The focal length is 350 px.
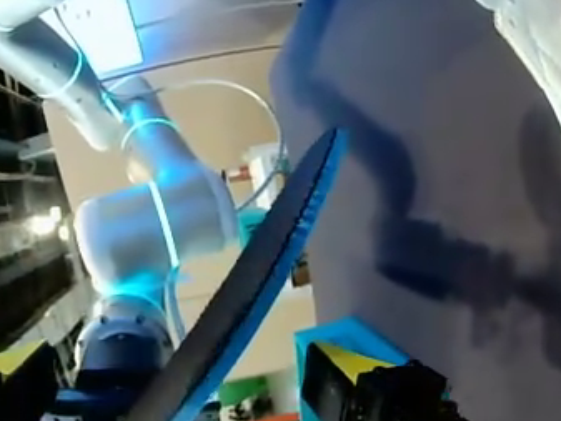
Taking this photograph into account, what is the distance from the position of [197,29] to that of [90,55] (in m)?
0.721

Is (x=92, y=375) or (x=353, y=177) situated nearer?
(x=92, y=375)

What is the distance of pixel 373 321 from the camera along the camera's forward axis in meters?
0.639

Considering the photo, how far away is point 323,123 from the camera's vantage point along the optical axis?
0.709 meters

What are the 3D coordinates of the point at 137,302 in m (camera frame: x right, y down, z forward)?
(-0.140, 0.093, 0.323)

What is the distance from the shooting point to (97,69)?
1.611m

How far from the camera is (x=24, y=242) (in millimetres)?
5237

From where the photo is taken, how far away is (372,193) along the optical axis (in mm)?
580

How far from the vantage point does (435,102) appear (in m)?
0.364

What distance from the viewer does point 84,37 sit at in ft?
4.902

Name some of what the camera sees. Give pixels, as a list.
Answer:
- insole (233, 308)

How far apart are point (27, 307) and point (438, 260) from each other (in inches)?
265.90

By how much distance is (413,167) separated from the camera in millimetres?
442

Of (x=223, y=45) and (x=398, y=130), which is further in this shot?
(x=223, y=45)

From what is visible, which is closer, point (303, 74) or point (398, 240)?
point (398, 240)

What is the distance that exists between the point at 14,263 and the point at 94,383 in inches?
255.84

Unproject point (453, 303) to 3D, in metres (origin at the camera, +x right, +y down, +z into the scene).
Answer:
(0.224, 0.111, 0.395)

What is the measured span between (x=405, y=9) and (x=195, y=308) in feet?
7.931
